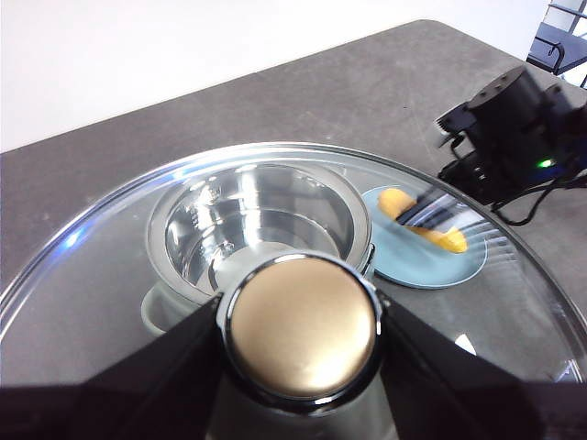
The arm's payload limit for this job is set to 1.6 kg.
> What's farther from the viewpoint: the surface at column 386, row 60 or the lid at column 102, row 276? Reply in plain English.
The surface at column 386, row 60 is further away.
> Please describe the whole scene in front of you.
A clear lid with a tan, black-rimmed knob fills the foreground, and a shiny metal pot is behind it on a dark grey surface. To the right of the pot is a blue plate with orange and yellow pieces on it. A black mechanical device reaches in from the right side.
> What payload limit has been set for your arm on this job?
The payload limit is 1.6 kg.
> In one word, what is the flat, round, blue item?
Plate
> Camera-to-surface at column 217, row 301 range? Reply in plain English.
About 12.1cm.
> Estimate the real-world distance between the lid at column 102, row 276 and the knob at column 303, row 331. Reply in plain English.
~52.8cm
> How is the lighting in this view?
Bright and fairly even
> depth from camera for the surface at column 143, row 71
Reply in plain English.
Maybe 79.6cm.
